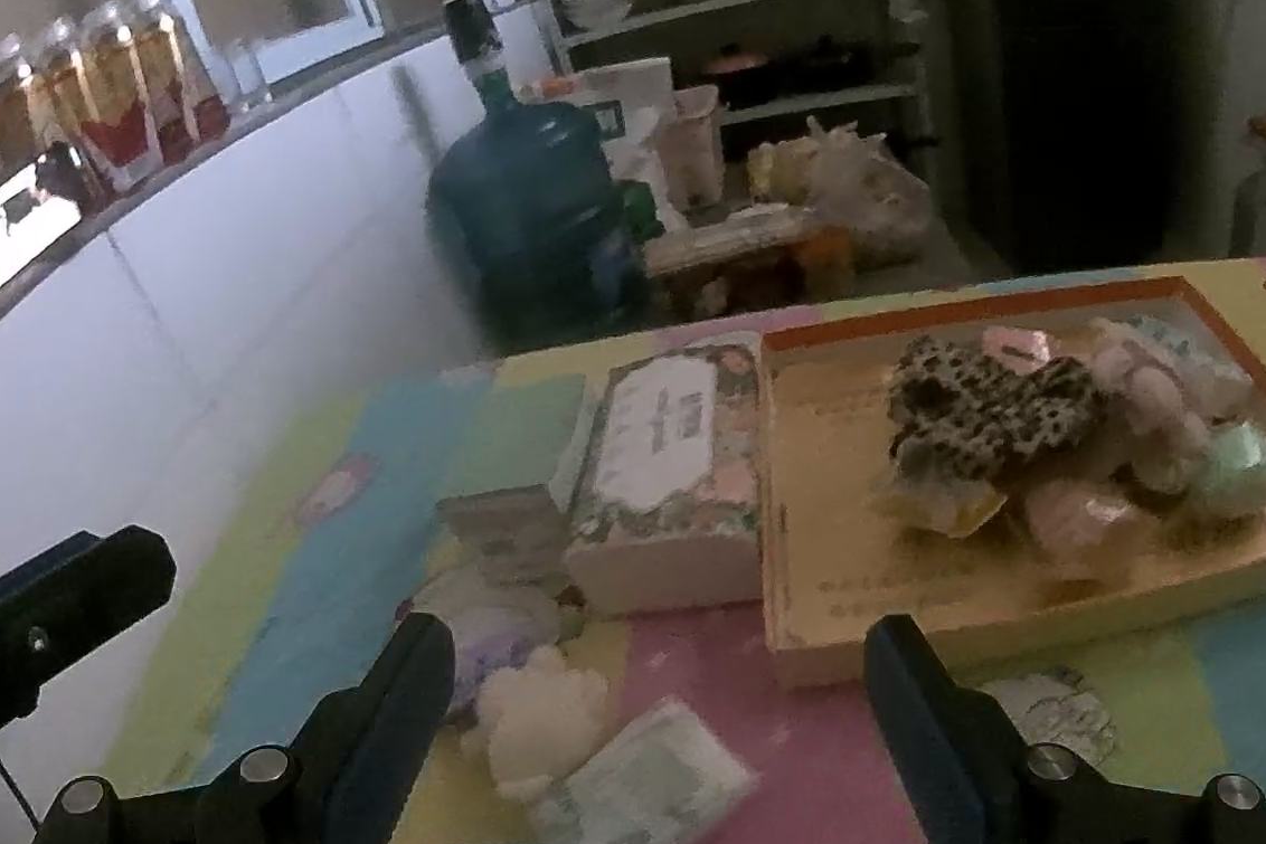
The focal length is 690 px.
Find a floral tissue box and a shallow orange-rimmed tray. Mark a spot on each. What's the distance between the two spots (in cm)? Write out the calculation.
Floral tissue box: pixel (669, 485), depth ≈ 29.8 cm
Shallow orange-rimmed tray: pixel (843, 566), depth ≈ 30.7 cm
Offset in the image plane ≈ 8.9 cm
Depth offset = 30.7 - 29.8 = 0.9 cm
Straight-line distance = sqrt(offset in the image plane^2 + depth offset^2) = sqrt(8.9^2 + 0.9^2) = 8.9 cm
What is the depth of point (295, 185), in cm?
65.7
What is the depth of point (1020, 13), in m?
1.339
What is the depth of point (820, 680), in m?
0.261
